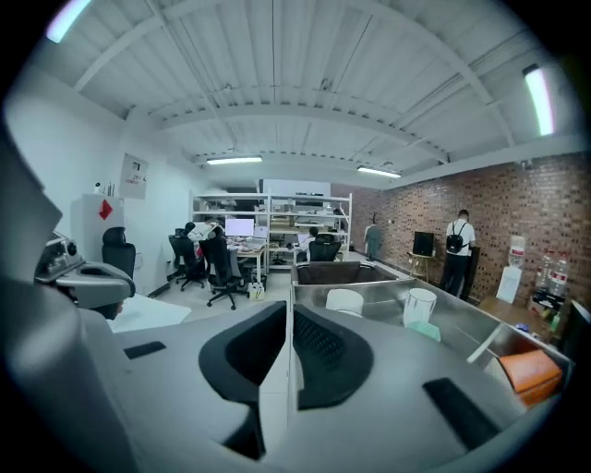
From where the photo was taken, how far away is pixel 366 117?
5.169 feet

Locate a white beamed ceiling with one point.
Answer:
(295,84)

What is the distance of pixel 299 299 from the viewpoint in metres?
0.370

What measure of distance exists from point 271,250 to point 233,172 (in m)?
2.371

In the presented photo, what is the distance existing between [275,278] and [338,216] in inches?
77.63

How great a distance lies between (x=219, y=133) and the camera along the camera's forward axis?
6.856 ft

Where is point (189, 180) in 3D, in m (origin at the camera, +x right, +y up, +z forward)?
(-2.418, 1.292, 2.814)

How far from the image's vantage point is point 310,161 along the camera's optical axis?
308.5 cm

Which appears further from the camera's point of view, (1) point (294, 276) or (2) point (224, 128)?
(2) point (224, 128)

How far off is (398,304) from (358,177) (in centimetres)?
404.9

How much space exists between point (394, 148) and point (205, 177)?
4.818 m

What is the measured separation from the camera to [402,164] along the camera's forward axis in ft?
9.134

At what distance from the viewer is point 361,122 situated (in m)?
1.585

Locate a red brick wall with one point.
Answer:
(480, 213)

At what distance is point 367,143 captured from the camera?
226.1 cm

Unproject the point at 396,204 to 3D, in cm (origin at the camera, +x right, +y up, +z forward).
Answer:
(307.0, 85.8, 342.2)

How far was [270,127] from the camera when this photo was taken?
2.066 m

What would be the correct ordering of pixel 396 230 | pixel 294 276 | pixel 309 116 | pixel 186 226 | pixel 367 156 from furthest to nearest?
pixel 396 230, pixel 367 156, pixel 186 226, pixel 309 116, pixel 294 276

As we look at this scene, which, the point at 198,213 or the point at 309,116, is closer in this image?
the point at 309,116
